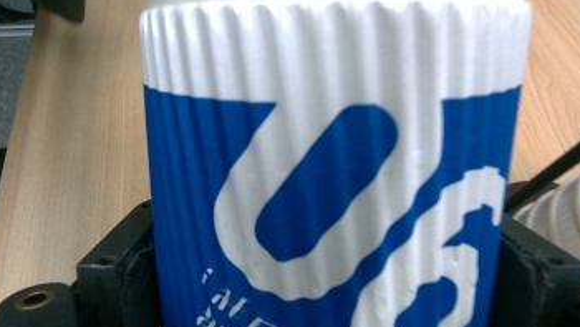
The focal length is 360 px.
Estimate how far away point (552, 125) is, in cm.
24.2
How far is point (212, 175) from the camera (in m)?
0.050
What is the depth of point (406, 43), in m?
0.041
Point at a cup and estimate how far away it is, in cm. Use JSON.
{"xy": [335, 200], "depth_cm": 4.7}
